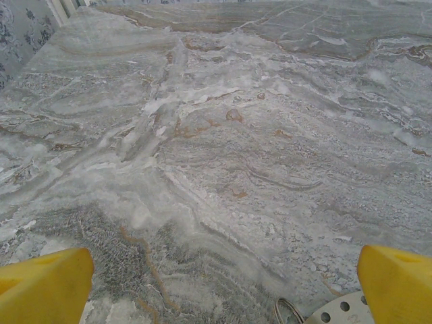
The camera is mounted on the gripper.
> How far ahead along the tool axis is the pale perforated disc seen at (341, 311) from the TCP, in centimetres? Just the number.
1.8
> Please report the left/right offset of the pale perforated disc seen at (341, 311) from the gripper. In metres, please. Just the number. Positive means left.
-0.060
